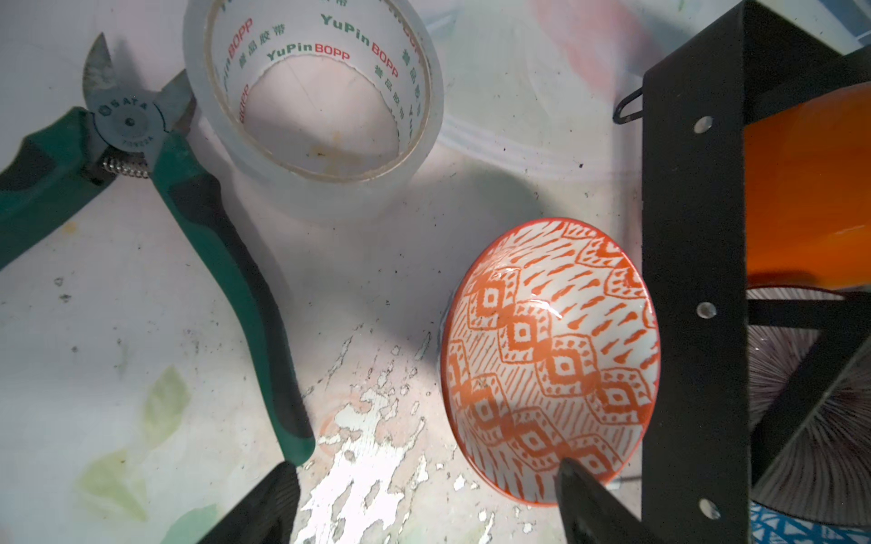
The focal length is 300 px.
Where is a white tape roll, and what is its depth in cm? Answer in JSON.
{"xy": [240, 35], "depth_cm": 12.4}
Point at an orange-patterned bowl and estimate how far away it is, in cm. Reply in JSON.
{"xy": [551, 335], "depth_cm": 18.3}
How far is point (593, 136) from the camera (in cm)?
21.8
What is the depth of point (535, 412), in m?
0.174
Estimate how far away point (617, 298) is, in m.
0.158
